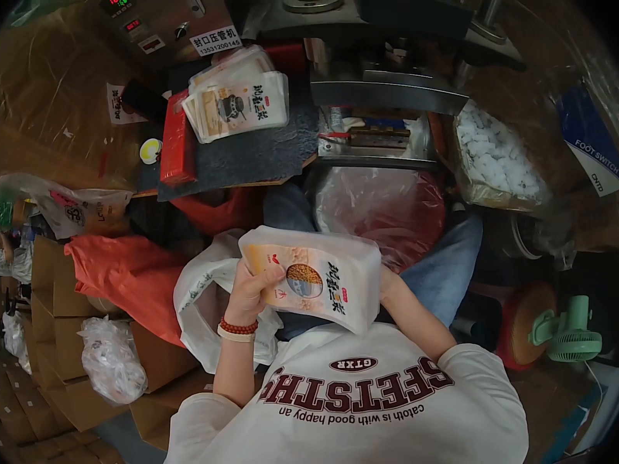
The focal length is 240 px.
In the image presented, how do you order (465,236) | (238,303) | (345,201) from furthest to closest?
(345,201)
(465,236)
(238,303)

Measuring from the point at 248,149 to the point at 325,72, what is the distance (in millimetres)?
240

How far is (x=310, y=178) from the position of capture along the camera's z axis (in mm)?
723

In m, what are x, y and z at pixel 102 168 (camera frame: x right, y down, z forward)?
(-0.425, -0.138, 0.341)

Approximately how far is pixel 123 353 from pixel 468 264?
3.657 ft

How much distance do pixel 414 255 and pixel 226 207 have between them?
53.2cm

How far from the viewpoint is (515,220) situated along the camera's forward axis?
2.507 feet

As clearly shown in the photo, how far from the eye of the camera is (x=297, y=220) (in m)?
0.567

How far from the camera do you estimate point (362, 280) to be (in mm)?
230

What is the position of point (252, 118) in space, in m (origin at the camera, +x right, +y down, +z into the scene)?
(-0.111, -0.226, 0.427)

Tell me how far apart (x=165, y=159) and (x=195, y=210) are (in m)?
0.285

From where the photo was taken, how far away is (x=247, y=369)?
0.344 metres

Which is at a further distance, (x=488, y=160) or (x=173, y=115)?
(x=173, y=115)

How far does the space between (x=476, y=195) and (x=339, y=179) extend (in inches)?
14.29

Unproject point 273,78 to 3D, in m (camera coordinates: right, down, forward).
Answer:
(-0.064, -0.297, 0.386)

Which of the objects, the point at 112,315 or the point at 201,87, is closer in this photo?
the point at 201,87

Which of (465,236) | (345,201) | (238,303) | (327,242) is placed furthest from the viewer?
(345,201)

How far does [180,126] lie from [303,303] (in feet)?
1.380

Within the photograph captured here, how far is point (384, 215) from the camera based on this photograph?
0.725 meters

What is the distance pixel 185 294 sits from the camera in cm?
44.0

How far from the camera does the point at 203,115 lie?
0.411 metres

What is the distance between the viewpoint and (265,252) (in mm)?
295

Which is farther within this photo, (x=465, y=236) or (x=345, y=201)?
(x=345, y=201)
